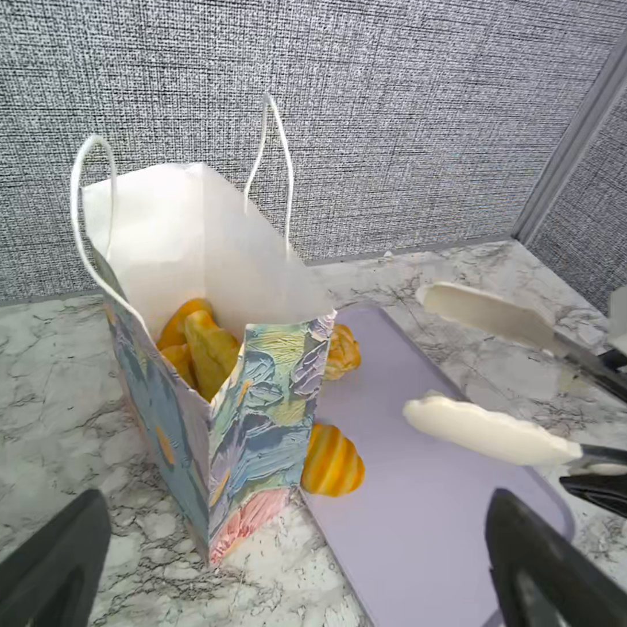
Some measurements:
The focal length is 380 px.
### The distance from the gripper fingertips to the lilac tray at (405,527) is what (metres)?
Approx. 0.381 m

